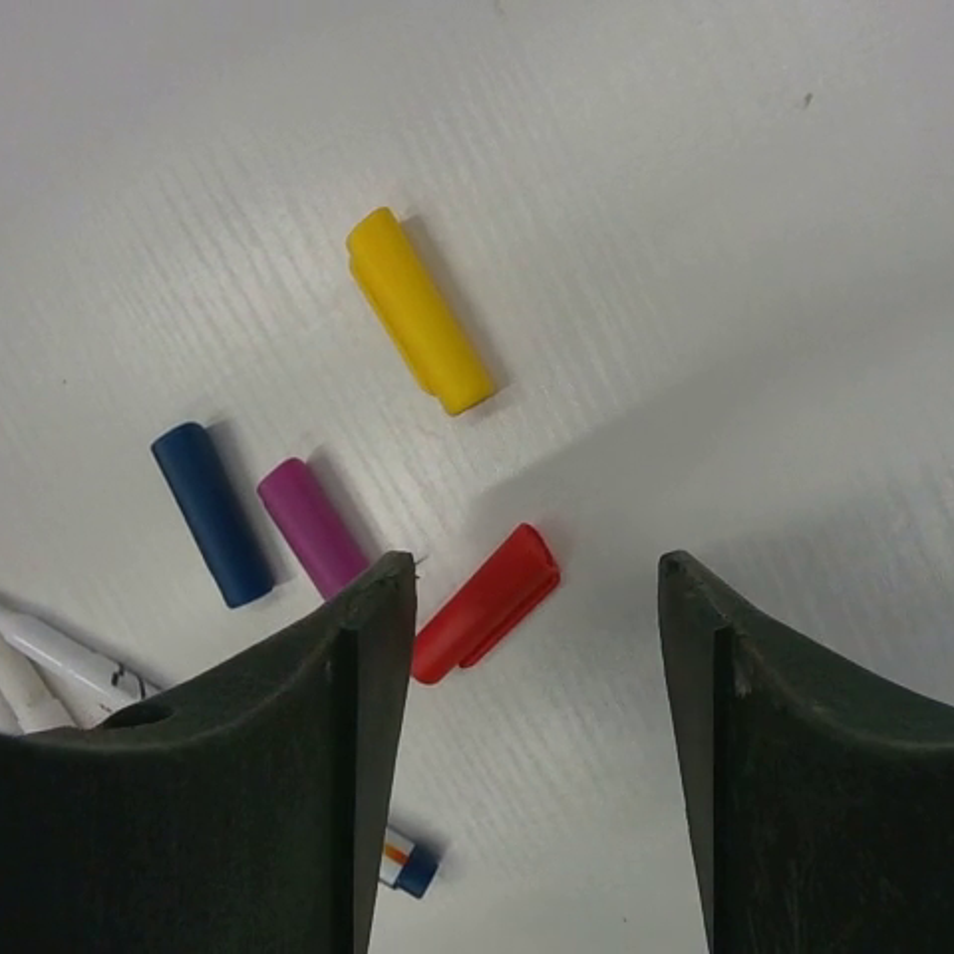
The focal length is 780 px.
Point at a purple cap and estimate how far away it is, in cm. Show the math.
Location: (293, 495)
Endpoints: (289, 541), (335, 511)
Size in pixels = sqrt((335 - 289)^2 + (541 - 511)^2) = 55 px
Physical size: about 1.2 cm
Depth = focal length * physical size / size in pixels = 780 * 1.2 / 55 = 17.0 cm
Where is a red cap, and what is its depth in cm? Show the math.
Location: (517, 577)
Endpoints: (461, 589), (506, 634)
Size in pixels = sqrt((506 - 461)^2 + (634 - 589)^2) = 64 px
Physical size: about 1.4 cm
Depth = focal length * physical size / size in pixels = 780 * 1.4 / 64 = 17.1 cm
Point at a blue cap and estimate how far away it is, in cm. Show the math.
Location: (185, 456)
Endpoints: (173, 428), (255, 598)
Size in pixels = sqrt((255 - 173)^2 + (598 - 428)^2) = 189 px
Physical size: about 4.1 cm
Depth = focal length * physical size / size in pixels = 780 * 4.1 / 189 = 16.9 cm
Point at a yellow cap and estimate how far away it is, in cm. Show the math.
Location: (390, 273)
Endpoints: (361, 223), (470, 406)
Size in pixels = sqrt((470 - 361)^2 + (406 - 223)^2) = 213 px
Physical size: about 4.1 cm
Depth = focal length * physical size / size in pixels = 780 * 4.1 / 213 = 15.0 cm
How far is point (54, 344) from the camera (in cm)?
17.9
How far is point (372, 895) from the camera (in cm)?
11.1
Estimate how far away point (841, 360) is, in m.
0.148
